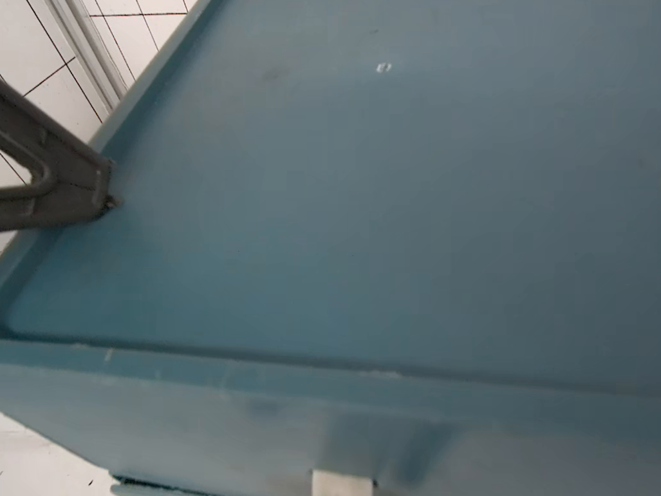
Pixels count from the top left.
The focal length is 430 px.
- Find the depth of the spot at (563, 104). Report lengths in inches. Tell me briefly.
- About 4.5 inches from the camera.
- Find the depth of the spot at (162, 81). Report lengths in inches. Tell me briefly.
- About 6.3 inches from the camera.
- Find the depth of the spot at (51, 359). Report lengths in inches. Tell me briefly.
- About 3.2 inches from the camera.
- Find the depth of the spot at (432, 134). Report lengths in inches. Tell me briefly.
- About 4.6 inches from the camera.
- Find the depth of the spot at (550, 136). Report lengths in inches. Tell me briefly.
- About 4.2 inches from the camera.
